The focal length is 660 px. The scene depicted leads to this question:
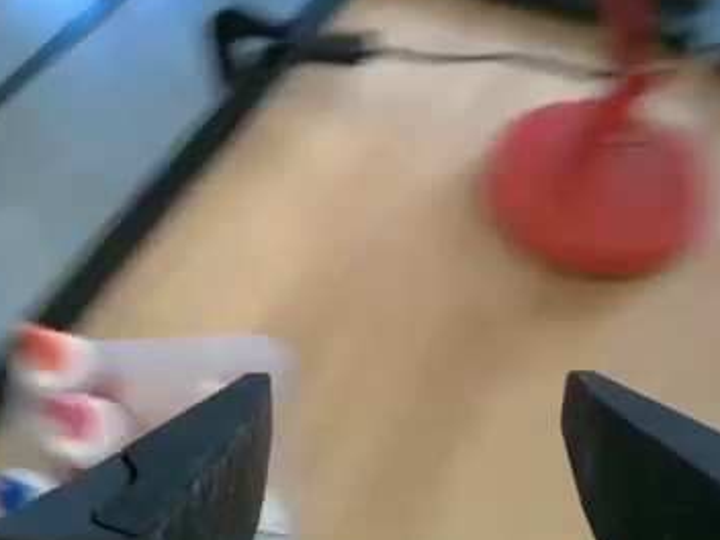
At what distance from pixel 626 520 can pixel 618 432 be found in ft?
0.037

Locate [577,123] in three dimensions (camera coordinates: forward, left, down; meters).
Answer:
(0.461, -0.149, -0.100)

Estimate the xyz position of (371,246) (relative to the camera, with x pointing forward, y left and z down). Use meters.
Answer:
(0.434, -0.007, -0.015)

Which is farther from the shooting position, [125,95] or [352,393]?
[125,95]

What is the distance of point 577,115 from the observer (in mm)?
466

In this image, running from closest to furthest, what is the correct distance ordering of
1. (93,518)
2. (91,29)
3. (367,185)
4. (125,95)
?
1. (93,518)
2. (367,185)
3. (125,95)
4. (91,29)

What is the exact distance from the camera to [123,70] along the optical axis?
73.98 inches

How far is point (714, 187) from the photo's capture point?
18.24 inches

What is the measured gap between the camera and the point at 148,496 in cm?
6.4

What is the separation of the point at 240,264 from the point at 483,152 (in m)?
0.194

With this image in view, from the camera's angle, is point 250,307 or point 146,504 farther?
point 250,307

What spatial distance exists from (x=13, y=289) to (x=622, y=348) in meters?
1.393

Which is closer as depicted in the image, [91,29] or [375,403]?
[375,403]

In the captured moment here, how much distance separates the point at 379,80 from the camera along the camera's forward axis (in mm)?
529

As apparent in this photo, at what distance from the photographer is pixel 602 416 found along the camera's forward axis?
0.090m

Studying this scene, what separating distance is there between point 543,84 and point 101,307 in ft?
1.207

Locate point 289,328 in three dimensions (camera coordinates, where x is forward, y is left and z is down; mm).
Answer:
(399, 43, 35)

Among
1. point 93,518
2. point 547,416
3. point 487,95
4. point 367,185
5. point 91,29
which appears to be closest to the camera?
point 93,518

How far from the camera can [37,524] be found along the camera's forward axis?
59 mm

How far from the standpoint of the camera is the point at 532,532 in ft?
1.084

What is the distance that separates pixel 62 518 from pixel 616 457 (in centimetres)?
6.7

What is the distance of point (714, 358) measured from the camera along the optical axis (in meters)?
0.387

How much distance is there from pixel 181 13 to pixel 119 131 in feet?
1.733
